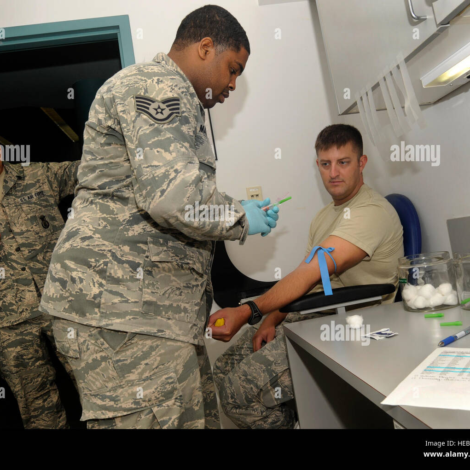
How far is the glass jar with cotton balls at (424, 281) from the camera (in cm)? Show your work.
Edge pixels: (422, 253), (430, 310)
True size ≈ 14.8 cm
Size in pixels = sqrt((430 - 422)^2 + (310 - 253)^2) = 58 px
Focal length ≈ 450 px
Depth = focal length * true size / size in pixels = 450 * 14.8 / 58 = 114.8 cm
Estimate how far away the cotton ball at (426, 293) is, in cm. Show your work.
Edge pixels: (417, 293), (435, 293)
True size ≈ 4.8 cm
Size in pixels = 435 - 417 = 18 px
Depth = focal length * true size / size in pixels = 450 * 4.8 / 18 = 120.0 cm
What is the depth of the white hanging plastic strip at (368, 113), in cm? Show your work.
Edge pixels: (368, 88), (374, 146)
True size ≈ 19.0 cm
Size in pixels = sqrt((374 - 368)^2 + (146 - 88)^2) = 58 px
Depth = focal length * true size / size in pixels = 450 * 19.0 / 58 = 147.4 cm
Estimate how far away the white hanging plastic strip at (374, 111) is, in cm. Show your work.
Edge pixels: (371, 88), (377, 139)
True size ≈ 16.5 cm
Size in pixels = sqrt((377 - 371)^2 + (139 - 88)^2) = 51 px
Depth = focal length * true size / size in pixels = 450 * 16.5 / 51 = 145.6 cm
